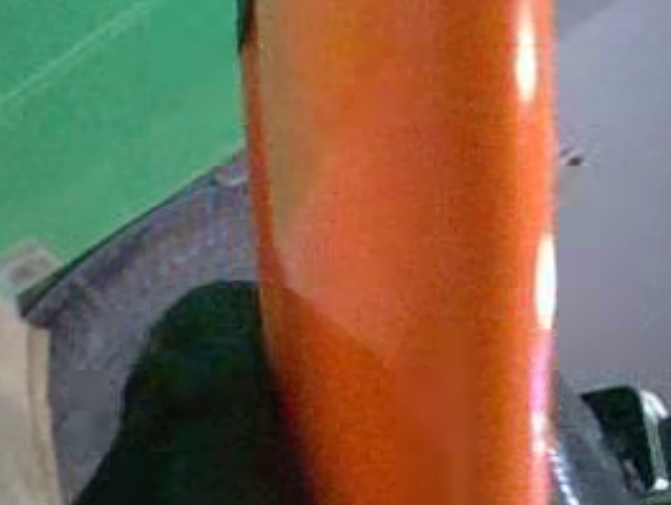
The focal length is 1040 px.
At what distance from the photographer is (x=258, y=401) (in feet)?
0.234

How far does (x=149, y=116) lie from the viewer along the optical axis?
17.30 inches

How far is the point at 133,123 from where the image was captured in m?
0.439

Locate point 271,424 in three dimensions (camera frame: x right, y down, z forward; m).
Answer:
(-0.004, 0.012, 0.070)

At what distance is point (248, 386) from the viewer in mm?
72

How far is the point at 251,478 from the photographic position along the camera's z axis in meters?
0.066

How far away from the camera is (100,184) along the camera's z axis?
0.449 metres

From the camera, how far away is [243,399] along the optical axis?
71mm

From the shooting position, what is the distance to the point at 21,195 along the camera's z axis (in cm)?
43.5
